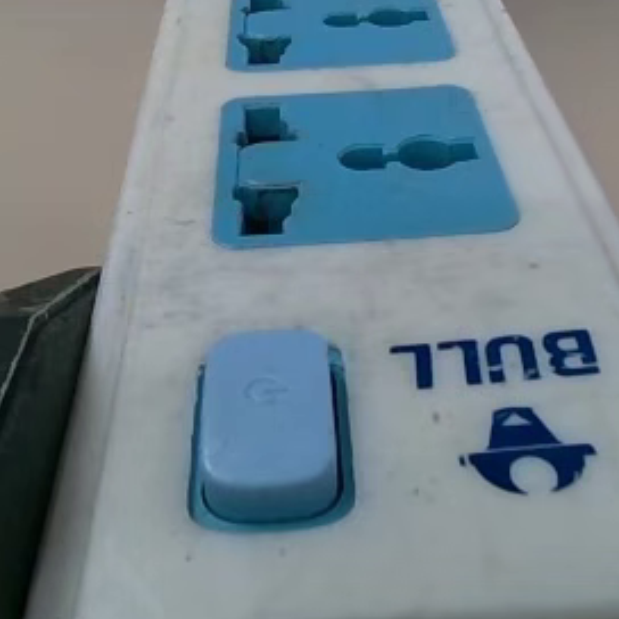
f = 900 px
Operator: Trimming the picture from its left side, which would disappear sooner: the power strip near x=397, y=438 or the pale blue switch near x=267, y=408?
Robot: the pale blue switch
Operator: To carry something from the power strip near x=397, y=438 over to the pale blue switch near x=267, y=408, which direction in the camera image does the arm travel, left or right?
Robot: left
